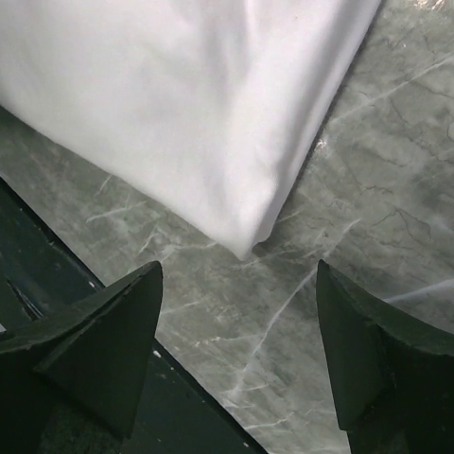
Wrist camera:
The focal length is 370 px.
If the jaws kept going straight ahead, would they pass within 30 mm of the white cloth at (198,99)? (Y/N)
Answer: N.
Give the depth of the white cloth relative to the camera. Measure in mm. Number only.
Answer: 150
